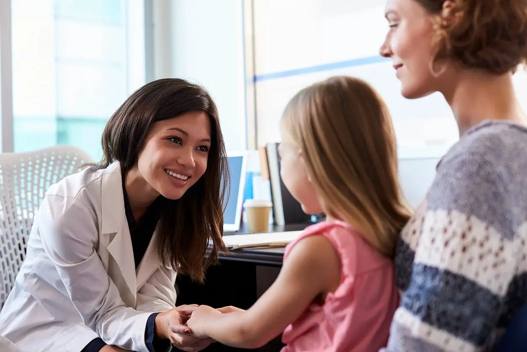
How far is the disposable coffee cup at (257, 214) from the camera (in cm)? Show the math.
Opposite edges: (257, 199), (257, 233)
True size ≈ 11.8 cm
Size in the image = 233 - 199 = 34 px
Focal length ≈ 580 px
Distance = focal length × true size / size in the image = 580 × 11.8 / 34 = 201.3 cm
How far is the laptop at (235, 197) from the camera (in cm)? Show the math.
Opposite edges: (237, 152), (232, 231)
True size ≈ 30.7 cm
Size in the image = √((237 - 232)² + (231 - 152)²) = 79 px
Distance = focal length × true size / size in the image = 580 × 30.7 / 79 = 225.4 cm
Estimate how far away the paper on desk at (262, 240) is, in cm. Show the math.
Opposite edges: (222, 239), (301, 233)
True size ≈ 23.0 cm
Size in the image = √((301 - 222)² + (239 - 233)²) = 79 px
Distance = focal length × true size / size in the image = 580 × 23.0 / 79 = 168.9 cm
